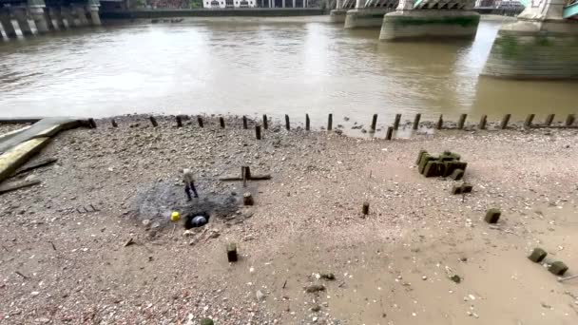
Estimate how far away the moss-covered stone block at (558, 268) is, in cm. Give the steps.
Edges: (547, 268), (568, 268)
True size ~ 39.3 cm
Size in pixels = 568 - 547 = 21 px
Focal length ~ 310 px
Depth = focal length * true size / size in pixels = 310 * 39.3 / 21 = 580.1 cm
